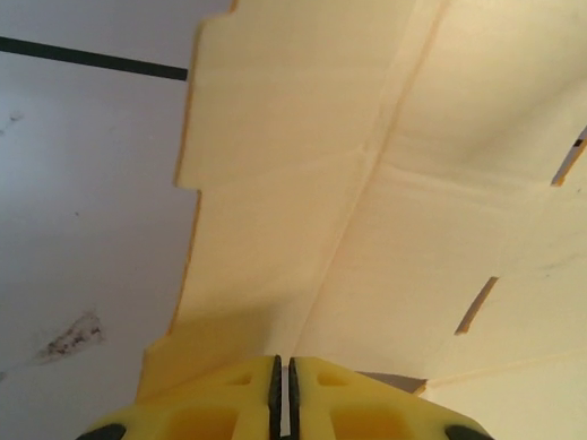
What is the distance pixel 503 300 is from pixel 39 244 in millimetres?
117

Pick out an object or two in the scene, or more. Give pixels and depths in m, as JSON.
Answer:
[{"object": "box", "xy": [372, 144], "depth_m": 0.091}]

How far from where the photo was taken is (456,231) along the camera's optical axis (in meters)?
0.105

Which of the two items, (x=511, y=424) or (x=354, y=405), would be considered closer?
(x=354, y=405)

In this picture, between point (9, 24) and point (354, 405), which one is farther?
point (9, 24)

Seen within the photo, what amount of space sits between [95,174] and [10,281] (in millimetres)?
31

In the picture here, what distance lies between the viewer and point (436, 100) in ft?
0.293

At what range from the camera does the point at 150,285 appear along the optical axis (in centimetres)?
10.8

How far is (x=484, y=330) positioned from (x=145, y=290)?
9.1 centimetres

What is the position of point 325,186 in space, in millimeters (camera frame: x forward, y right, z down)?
(91, 6, -7)

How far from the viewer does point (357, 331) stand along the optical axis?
11.0 centimetres

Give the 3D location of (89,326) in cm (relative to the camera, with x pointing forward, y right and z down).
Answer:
(10.0, -4.6, 2.4)

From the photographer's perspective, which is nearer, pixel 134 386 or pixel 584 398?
pixel 134 386

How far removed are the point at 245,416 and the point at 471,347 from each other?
0.273 ft

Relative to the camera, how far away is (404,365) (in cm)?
12.1

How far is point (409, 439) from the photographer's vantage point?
0.062 m

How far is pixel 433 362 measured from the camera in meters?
0.124

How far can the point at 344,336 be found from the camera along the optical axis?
0.109 metres
